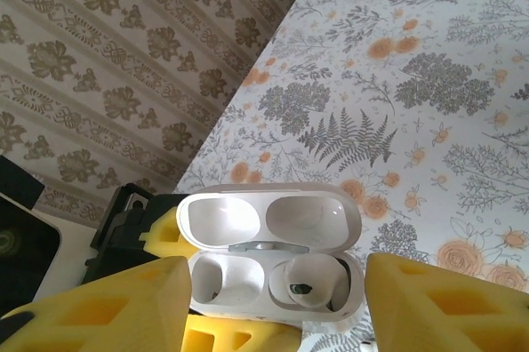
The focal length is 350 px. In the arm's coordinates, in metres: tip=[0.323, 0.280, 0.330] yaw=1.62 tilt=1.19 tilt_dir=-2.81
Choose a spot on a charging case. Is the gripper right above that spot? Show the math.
Charging case: pixel (269, 229)
Where the gripper would land: (295, 278)
Gap right in the image: about -0.006 m
Gap up in the image: about 0.015 m
Image right, in the arm's axes = (cos(yaw), sin(yaw)) = (cos(1.62), sin(1.62)) = (-0.049, 0.999)
Image up, in the arm's axes = (-sin(yaw), cos(yaw)) = (-0.999, -0.049)
Move = gap right * image right + gap up * image up = -0.006 * (-0.049, 0.999) + 0.015 * (-0.999, -0.049) = (-0.015, -0.007) m
Goal = tip + move = (0.323, 0.280) + (-0.015, -0.007) = (0.308, 0.273) m
Distance to move = sqrt((-0.015)^2 + (-0.007)^2) = 0.017 m
Lined up (within 0.02 m)? 0.017 < 0.02, so yes
